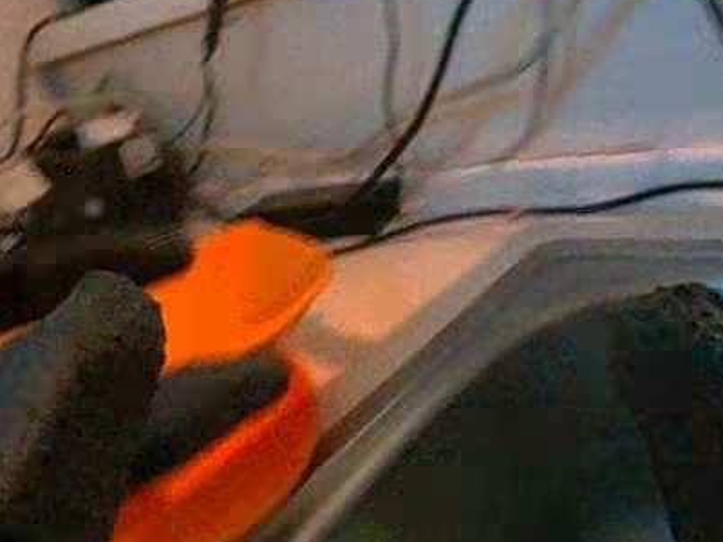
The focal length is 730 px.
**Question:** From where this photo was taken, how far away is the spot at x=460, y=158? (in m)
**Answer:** approximately 0.550 metres

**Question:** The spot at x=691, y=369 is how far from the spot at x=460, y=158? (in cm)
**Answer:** approximately 47.7 centimetres

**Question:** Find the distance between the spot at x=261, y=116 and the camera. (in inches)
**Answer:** approximately 25.8 inches

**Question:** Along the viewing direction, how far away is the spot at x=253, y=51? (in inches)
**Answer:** approximately 24.5 inches

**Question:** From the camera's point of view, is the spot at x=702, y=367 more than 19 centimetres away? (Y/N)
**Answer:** N

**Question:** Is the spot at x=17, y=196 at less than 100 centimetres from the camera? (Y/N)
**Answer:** Y

